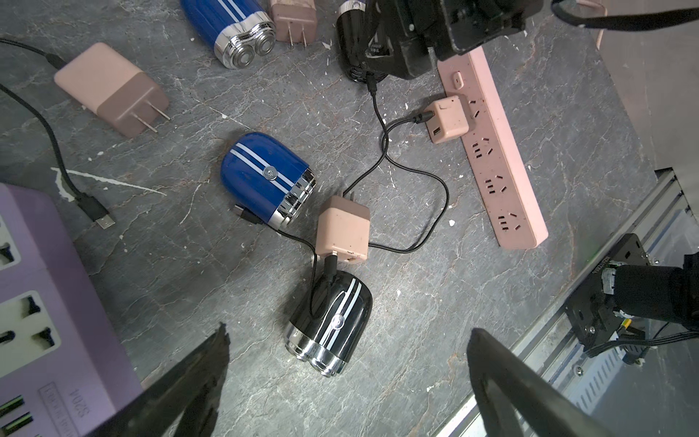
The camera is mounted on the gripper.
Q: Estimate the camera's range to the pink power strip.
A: It's 26.7 cm away.
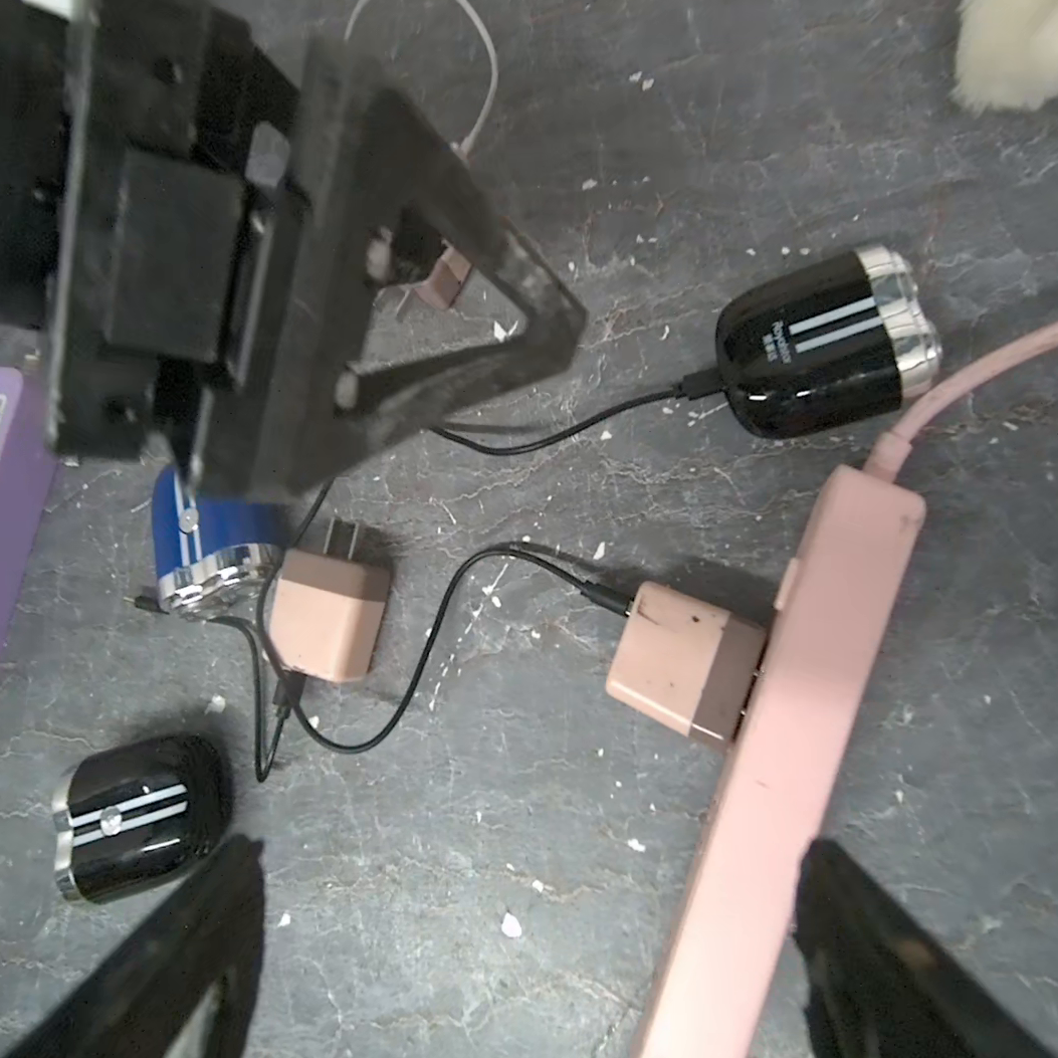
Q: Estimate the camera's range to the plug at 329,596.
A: It's 27.3 cm away.
